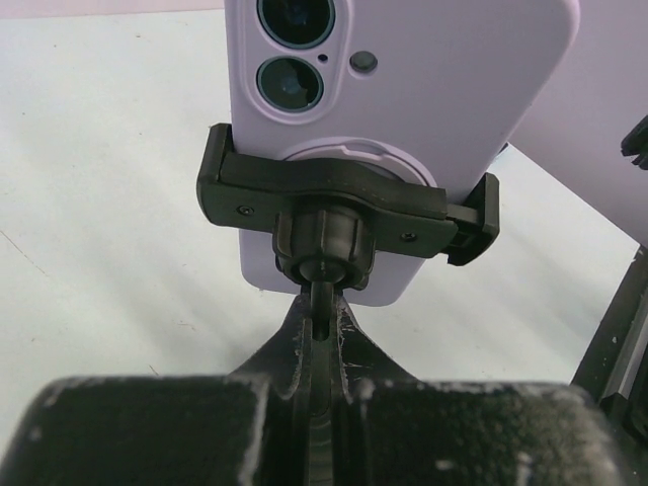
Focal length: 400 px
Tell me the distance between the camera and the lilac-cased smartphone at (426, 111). 100mm
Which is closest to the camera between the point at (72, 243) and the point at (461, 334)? the point at (72, 243)
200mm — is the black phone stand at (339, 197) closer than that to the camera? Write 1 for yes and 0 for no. 1
